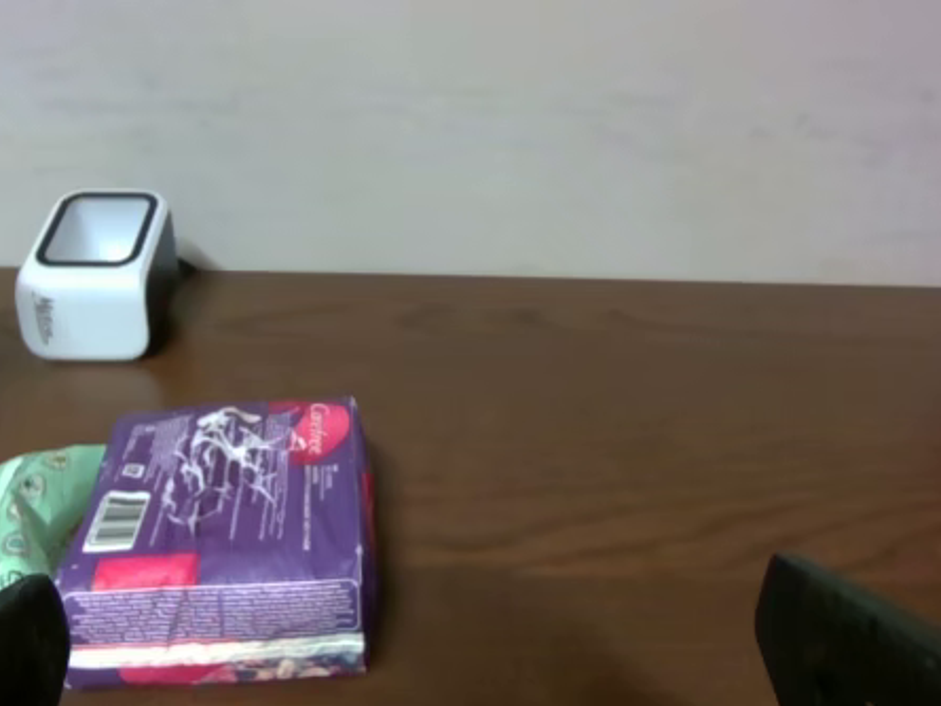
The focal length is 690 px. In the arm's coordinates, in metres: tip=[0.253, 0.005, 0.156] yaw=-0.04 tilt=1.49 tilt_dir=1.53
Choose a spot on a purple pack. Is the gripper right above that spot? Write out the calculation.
Purple pack: at (218, 573)
Spot straight below the gripper: below the image
Error right in the image: about -0.064 m
Error up in the image: about 0.114 m
Image right, in the arm's axes = (cos(yaw), sin(yaw)) = (cos(-0.04), sin(-0.04)) = (0.999, -0.040)
Image up, in the arm's axes = (-sin(yaw), cos(yaw)) = (0.040, 0.999)
Move = error right * image right + error up * image up = -0.064 * (0.999, -0.040) + 0.114 * (0.040, 0.999) = (-0.059, 0.116) m
Goal = tip + move = (0.253, 0.005) + (-0.059, 0.116) = (0.194, 0.121) m
Length of the move = sqrt((-0.059)^2 + 0.116^2) = 0.130 m
Lined up (within 0.02 m)? 0.130 >= 0.02, so no
